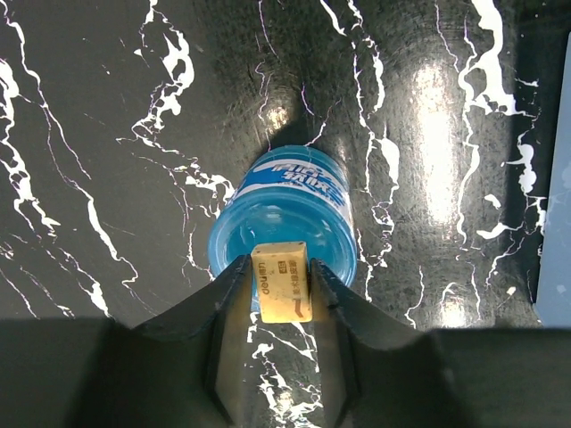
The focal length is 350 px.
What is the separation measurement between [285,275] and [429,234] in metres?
0.115

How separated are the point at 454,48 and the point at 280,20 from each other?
8.5 cm

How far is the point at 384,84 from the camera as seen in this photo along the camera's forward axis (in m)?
0.176

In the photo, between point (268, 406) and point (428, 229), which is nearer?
point (428, 229)

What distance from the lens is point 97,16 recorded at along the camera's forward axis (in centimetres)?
17.8

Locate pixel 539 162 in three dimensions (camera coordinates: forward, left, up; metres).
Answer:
(0.184, -0.135, 0.029)

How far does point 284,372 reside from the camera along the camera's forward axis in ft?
0.941

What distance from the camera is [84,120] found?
206 millimetres

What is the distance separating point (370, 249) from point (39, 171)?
8.74 inches

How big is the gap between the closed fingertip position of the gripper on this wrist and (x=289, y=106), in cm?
8.8

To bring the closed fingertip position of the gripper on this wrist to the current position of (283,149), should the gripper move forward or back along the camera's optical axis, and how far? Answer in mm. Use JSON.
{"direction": "forward", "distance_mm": 41}

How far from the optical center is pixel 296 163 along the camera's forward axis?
6.47 inches

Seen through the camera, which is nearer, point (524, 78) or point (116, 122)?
point (524, 78)

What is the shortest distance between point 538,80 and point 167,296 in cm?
26.6

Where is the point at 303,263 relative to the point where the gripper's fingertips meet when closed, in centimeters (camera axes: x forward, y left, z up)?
(-1.1, -0.9, 0.1)

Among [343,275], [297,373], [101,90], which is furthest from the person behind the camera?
[297,373]

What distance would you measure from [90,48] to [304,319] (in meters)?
0.181

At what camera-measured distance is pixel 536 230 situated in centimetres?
20.2

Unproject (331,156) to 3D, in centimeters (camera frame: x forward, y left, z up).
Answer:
(19.7, -2.5, 3.4)

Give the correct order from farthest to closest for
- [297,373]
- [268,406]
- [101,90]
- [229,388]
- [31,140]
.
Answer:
[268,406] → [297,373] → [31,140] → [101,90] → [229,388]

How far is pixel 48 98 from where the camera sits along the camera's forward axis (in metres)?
0.202

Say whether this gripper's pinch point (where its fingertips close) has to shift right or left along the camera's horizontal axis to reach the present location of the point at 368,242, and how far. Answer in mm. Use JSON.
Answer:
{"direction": "right", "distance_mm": 53}

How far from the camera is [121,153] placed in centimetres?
21.3

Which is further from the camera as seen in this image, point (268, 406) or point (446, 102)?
point (268, 406)

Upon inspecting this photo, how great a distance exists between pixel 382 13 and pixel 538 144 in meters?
0.106

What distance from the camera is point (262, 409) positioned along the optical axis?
31.5 cm

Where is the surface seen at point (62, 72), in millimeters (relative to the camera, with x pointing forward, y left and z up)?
(194, 127, 82)
